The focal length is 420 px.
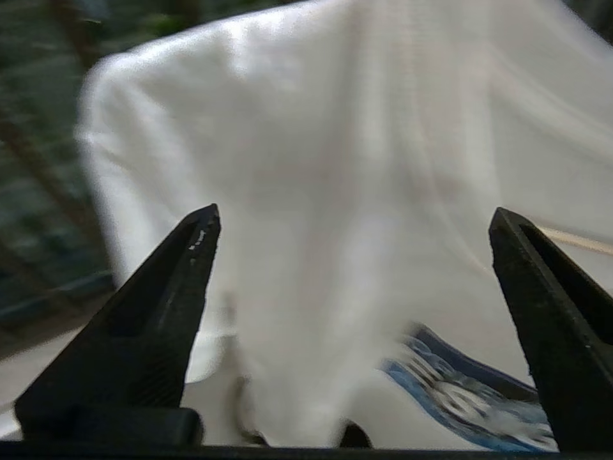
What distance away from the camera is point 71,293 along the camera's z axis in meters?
0.88

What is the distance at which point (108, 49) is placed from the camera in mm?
553

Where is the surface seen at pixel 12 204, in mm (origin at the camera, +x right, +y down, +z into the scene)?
(-457, -39, 662)

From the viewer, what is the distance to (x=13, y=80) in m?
0.53

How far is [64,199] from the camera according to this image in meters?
0.69

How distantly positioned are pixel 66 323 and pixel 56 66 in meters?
0.61

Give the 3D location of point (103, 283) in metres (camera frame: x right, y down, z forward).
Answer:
(-0.434, 0.116, 0.907)

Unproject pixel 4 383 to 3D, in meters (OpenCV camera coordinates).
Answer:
(-0.641, 0.327, 0.899)

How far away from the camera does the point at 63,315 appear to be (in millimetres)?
922

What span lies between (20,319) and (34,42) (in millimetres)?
611

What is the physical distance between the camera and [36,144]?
1.977 feet

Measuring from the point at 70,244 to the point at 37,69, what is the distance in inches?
13.77

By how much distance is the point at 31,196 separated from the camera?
0.66 m

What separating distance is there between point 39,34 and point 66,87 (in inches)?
2.91

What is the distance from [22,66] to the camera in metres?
0.52

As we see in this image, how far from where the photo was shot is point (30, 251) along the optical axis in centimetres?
75.3
